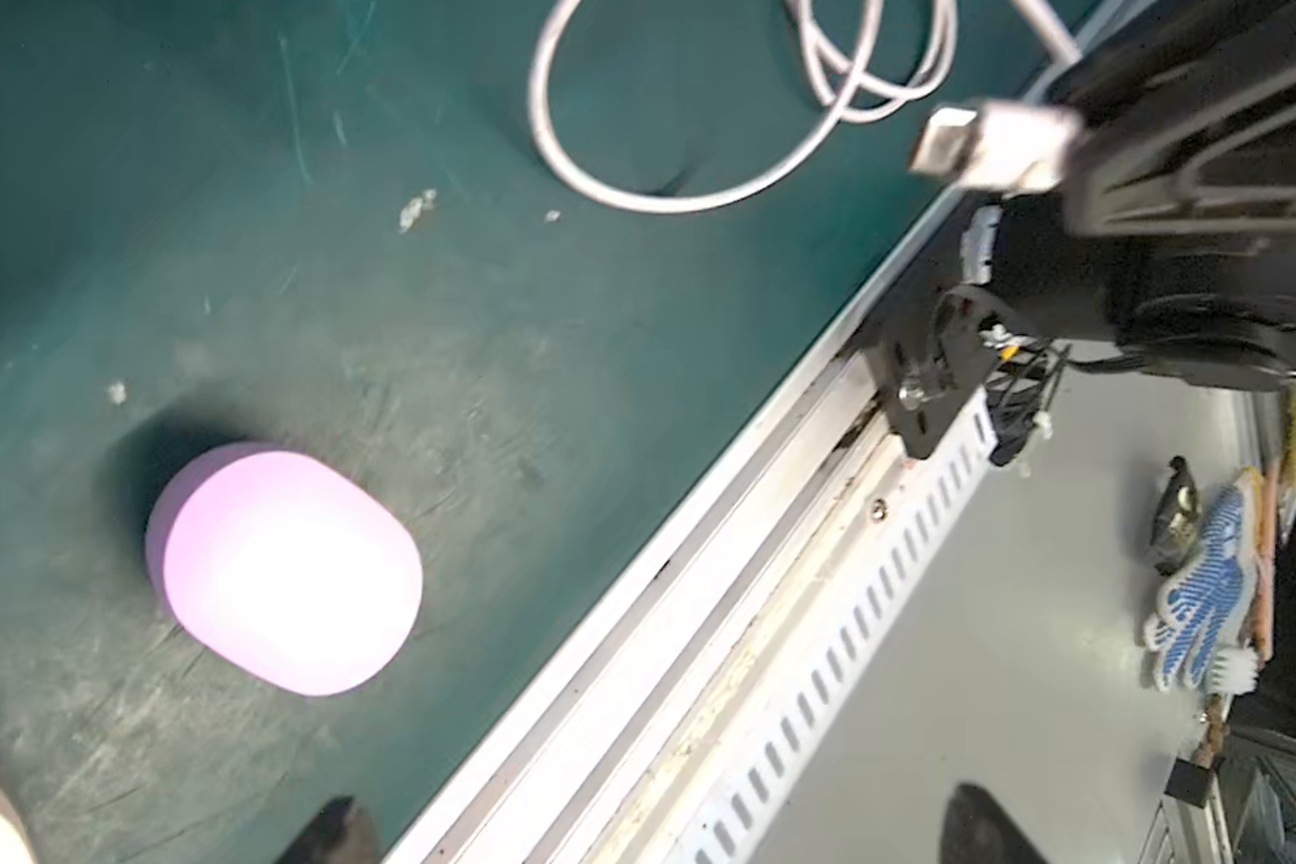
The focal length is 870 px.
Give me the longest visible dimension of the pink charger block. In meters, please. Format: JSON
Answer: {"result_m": 0.060}
